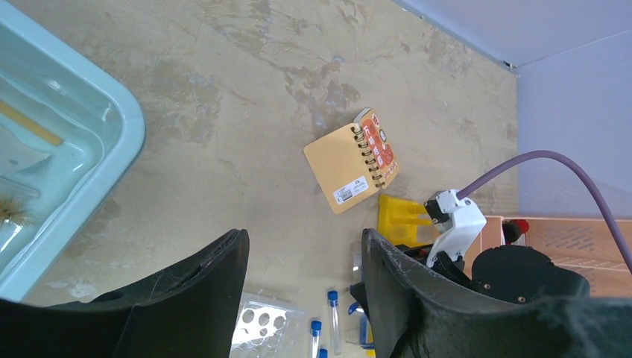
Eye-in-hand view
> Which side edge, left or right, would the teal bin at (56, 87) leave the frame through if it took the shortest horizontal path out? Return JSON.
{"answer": "left"}
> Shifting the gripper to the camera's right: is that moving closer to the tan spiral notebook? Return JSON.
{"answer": "yes"}
